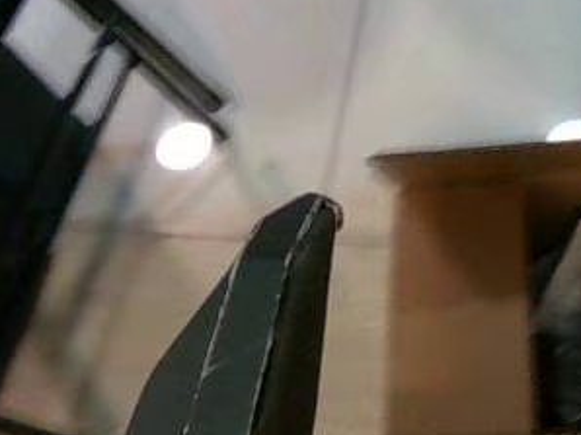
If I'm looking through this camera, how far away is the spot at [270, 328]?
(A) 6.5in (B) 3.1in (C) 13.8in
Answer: B
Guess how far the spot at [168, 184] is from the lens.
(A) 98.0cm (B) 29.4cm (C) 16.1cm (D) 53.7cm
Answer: A
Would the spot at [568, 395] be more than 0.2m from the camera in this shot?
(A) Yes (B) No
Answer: A
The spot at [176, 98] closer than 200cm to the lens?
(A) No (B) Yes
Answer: B
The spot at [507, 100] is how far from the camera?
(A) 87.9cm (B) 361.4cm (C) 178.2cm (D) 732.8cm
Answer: A
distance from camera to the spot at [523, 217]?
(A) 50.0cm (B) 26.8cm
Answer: A
